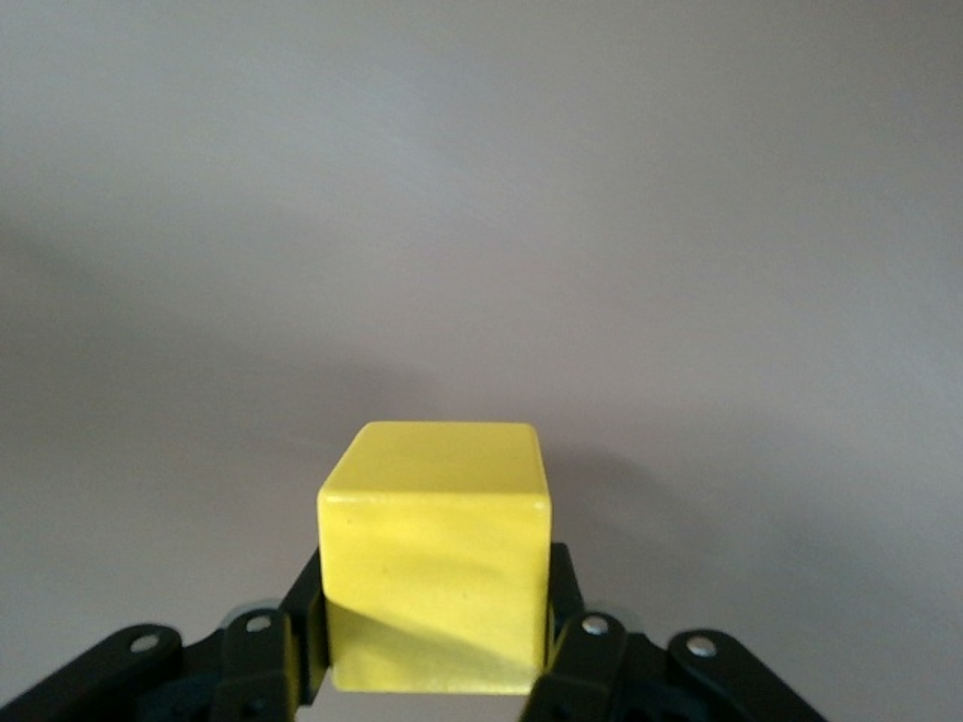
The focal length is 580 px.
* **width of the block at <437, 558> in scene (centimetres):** 4.7
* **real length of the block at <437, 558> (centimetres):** 6.6
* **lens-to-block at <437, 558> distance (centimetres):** 12.0
